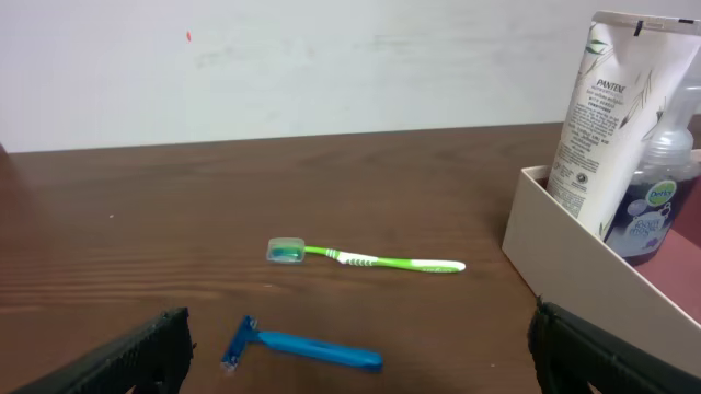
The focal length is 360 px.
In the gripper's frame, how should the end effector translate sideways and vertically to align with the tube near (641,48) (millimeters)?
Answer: Right 173 mm and up 60 mm
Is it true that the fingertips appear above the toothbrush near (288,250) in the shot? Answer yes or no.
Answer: No
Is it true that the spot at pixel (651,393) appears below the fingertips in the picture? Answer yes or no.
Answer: Yes
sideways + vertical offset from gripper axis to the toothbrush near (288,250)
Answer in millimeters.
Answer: Left 62 mm and down 126 mm
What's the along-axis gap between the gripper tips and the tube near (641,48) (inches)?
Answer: 6.2 in
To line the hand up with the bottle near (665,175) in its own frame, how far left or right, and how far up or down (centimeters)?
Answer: Right 24.0 cm and down 3.1 cm
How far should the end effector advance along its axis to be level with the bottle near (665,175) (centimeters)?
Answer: 17.9 cm
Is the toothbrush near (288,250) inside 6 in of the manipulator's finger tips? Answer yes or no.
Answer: No
